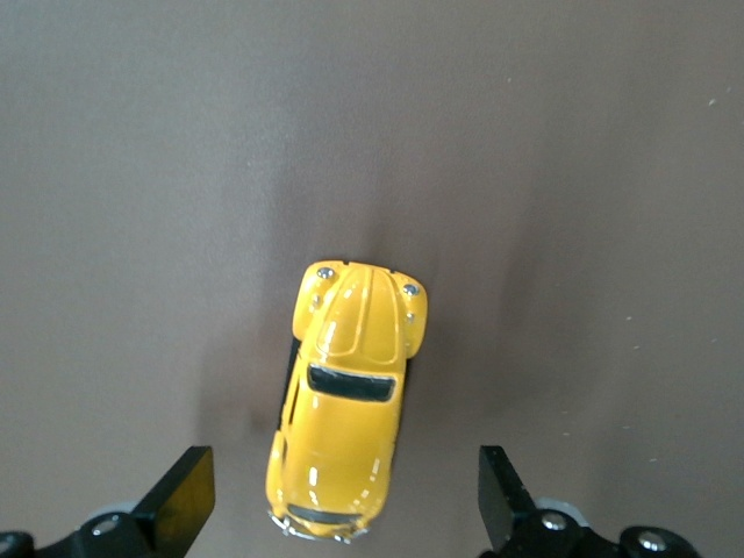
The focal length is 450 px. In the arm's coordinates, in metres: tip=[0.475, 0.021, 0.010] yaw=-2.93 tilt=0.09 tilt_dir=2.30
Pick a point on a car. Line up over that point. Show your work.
Car: pixel (345, 396)
Going straight down, the gripper lands at: (347, 454)
Error right in the picture ≈ 0.001 m
Error up in the picture ≈ 0.026 m
Picture right, in the arm's axes = (cos(yaw), sin(yaw)) = (cos(-2.93), sin(-2.93)) = (-0.978, -0.210)
Picture up, in the arm's axes = (-sin(yaw), cos(yaw)) = (0.210, -0.978)
Move = error right × picture right + error up × picture up = 0.001 × (-0.978, -0.210) + 0.026 × (0.210, -0.978) = (0.004, -0.026) m
Target = tip + move = (0.475, 0.021) + (0.004, -0.026) = (0.479, -0.005) m
Distance to move = √(0.004² + (-0.026)²) = 0.026 m
Lined up before the move (within 0.02 m)? 0.026 ≥ 0.02, so no
